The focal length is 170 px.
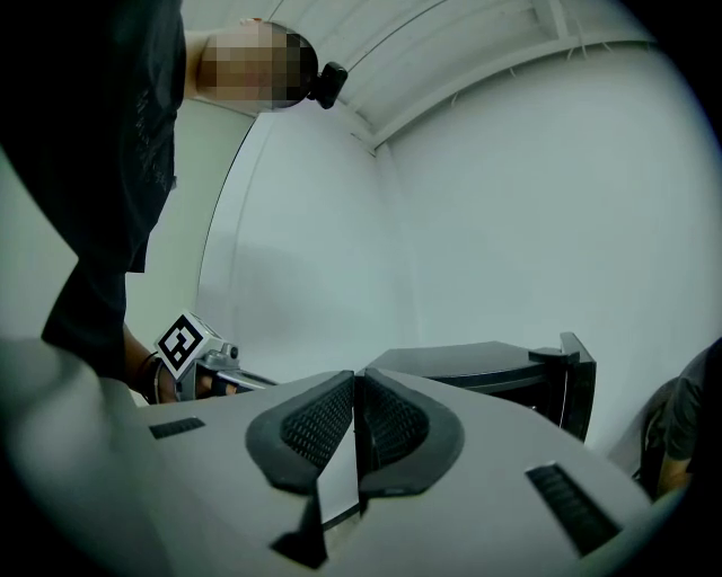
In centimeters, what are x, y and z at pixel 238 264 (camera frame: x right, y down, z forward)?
(-42.2, -8.0, 51.2)

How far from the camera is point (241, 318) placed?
487mm

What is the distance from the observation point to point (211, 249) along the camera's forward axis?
0.453 meters

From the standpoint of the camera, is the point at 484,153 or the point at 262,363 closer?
the point at 262,363

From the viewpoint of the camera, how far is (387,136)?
4.156 ft

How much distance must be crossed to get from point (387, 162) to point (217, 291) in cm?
154.9

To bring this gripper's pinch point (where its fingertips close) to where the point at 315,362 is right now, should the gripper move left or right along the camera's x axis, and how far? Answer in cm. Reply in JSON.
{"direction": "left", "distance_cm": 17.4}

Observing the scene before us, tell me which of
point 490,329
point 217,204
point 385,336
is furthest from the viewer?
point 385,336

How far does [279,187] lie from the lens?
0.681 m

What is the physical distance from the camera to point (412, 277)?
3.393 ft

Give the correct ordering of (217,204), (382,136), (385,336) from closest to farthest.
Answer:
1. (217,204)
2. (385,336)
3. (382,136)

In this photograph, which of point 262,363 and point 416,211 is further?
point 416,211

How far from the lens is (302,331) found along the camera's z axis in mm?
630

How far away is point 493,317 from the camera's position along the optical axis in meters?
0.696

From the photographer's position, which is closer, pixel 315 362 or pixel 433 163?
pixel 315 362

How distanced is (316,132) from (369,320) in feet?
4.410

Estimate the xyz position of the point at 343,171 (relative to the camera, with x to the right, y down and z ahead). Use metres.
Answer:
(-0.120, -0.800, 1.042)

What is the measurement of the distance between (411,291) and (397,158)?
1.156m

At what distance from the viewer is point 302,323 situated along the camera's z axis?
638mm

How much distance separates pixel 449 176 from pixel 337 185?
0.723 m

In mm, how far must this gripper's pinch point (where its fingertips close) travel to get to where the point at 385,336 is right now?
896

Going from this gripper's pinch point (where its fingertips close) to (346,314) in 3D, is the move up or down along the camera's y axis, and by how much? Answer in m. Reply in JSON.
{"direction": "down", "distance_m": 0.079}

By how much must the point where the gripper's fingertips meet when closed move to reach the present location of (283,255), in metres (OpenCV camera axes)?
(-0.302, -0.182, 0.535)

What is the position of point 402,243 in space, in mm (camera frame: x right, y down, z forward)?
(279, -294, 1114)

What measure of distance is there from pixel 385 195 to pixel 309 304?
107.5cm

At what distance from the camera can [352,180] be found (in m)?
1.088

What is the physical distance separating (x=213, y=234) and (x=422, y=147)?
1481 mm
